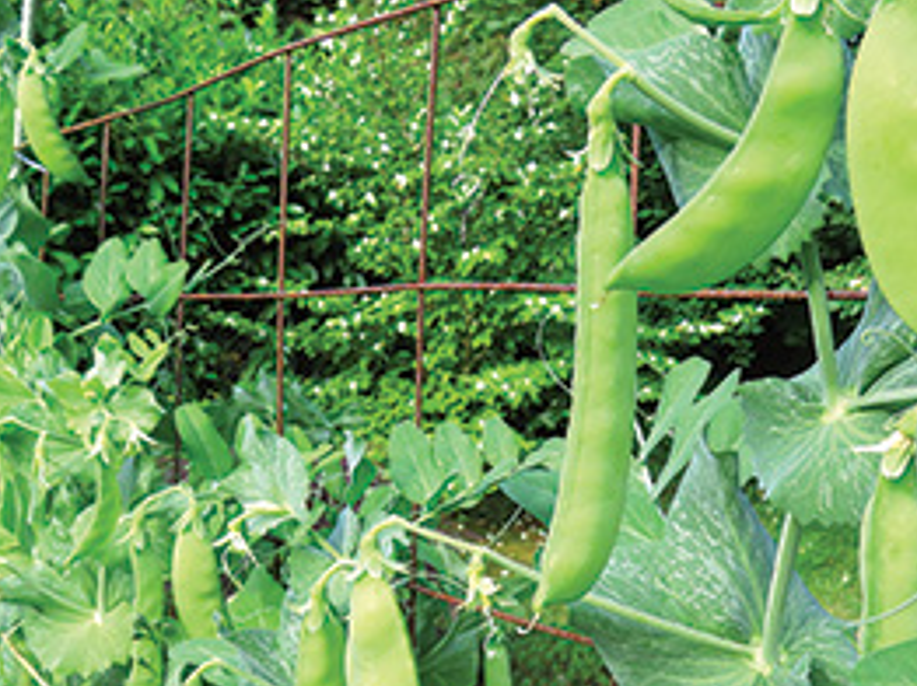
(1) What's the straight distance from the surface at <603, 194> over to the snow pea pod located at <596, 379>?
Solution: approx 3.3 centimeters
(2) Less than 16 centimeters between the lens and the snow pea pod located at <596, 379>?
Solution: no
(3) Between the surface at <372, 579> and the surface at <743, 656>, what's the distance?
Solution: They're about 9.5 centimeters apart.
